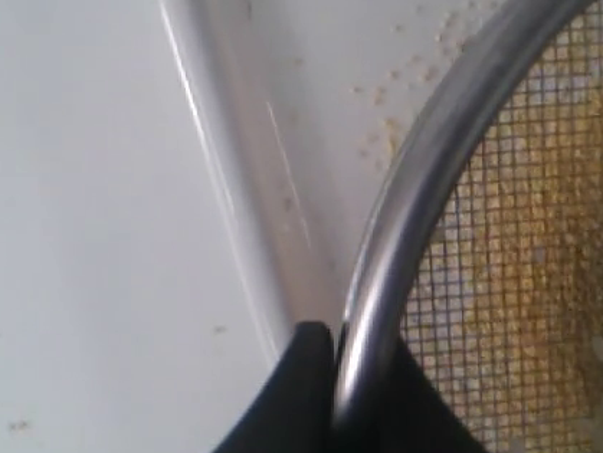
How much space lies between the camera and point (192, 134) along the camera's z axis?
0.544ft

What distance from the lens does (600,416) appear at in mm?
167

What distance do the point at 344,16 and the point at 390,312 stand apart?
0.308 ft

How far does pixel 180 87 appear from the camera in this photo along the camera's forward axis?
164 mm

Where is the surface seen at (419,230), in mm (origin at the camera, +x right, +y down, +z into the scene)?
(16, 1, 93)

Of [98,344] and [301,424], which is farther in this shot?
[98,344]

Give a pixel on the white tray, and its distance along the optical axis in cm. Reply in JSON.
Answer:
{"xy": [216, 118], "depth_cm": 16.2}

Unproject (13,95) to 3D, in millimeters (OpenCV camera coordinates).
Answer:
(-64, -29, 161)

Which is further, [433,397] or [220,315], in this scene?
[220,315]

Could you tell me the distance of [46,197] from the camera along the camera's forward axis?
164mm

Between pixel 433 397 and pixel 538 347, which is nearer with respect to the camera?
pixel 433 397

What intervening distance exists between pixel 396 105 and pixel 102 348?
3.52 inches

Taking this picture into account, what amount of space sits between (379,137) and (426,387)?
0.09m

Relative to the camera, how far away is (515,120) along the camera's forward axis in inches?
6.33

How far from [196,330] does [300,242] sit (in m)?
0.03

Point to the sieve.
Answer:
[454,134]

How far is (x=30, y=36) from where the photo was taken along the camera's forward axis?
0.526ft

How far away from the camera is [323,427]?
8.7 cm

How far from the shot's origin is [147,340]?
17.1cm
